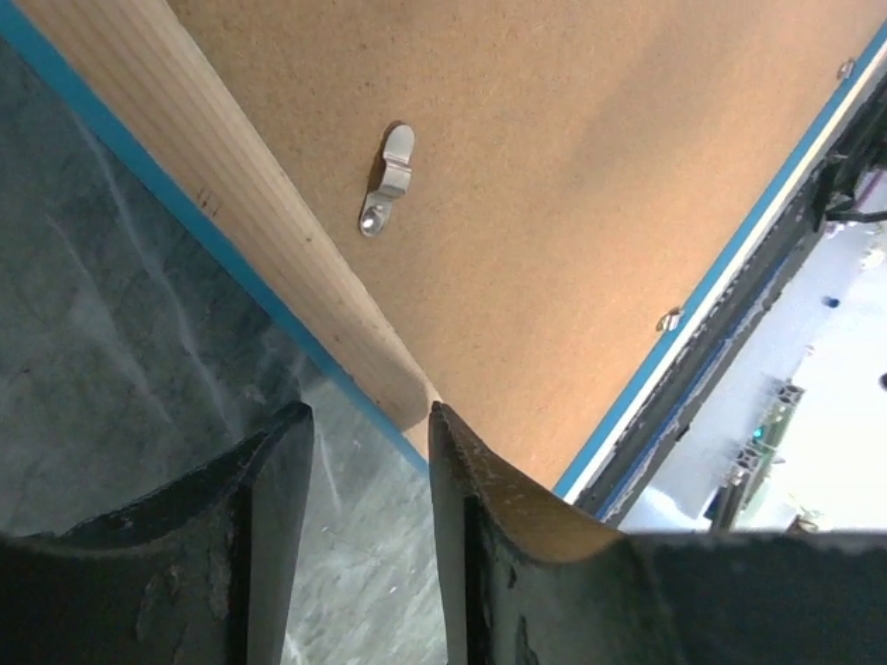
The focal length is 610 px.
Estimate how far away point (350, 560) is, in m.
0.20
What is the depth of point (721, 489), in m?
0.86
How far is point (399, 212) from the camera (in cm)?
13.0
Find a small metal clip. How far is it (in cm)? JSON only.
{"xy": [398, 146], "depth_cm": 12.1}
